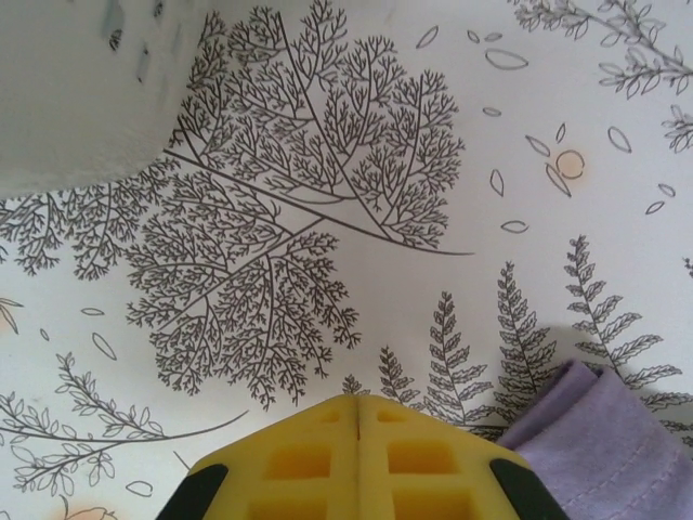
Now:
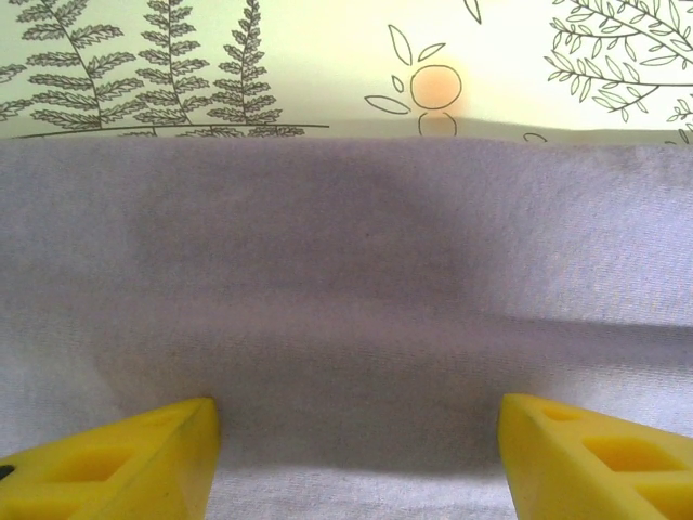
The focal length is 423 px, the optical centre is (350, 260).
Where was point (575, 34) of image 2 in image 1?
out of view
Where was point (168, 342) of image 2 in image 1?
out of view
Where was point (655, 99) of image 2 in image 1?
out of view
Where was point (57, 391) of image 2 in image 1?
out of view
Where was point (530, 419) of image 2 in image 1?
on the gripper
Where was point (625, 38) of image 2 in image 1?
out of view
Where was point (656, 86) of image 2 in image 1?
out of view
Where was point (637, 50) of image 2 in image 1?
out of view
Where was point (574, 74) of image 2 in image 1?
out of view
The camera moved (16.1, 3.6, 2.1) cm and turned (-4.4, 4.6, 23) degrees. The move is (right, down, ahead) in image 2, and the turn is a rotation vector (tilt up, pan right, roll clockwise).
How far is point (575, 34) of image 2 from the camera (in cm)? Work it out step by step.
Same point in image 1: out of view, so can't triangulate
Depth by eye ≈ 10.5 cm
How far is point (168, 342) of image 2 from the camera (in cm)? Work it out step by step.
Same point in image 1: out of view, so can't triangulate
Depth by eye ≈ 9.4 cm
